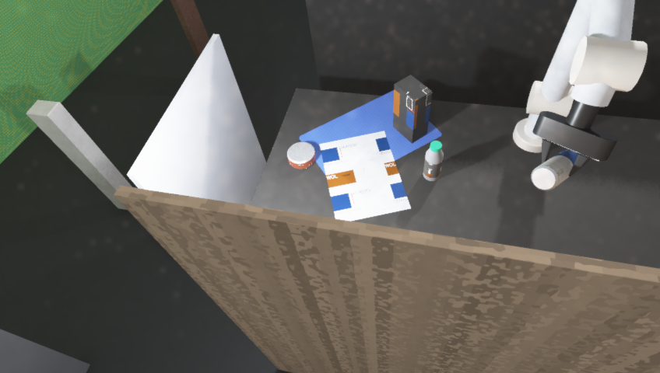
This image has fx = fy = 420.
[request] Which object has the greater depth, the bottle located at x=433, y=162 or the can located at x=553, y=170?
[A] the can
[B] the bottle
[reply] B
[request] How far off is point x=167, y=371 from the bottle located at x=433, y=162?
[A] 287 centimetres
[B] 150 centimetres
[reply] B
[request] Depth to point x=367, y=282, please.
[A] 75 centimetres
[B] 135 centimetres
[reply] A
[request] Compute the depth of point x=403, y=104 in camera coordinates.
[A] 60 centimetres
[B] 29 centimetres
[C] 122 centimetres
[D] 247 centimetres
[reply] C
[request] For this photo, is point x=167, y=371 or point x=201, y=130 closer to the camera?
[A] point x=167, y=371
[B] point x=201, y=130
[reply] B
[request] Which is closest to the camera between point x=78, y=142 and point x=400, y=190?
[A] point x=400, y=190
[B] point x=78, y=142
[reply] A
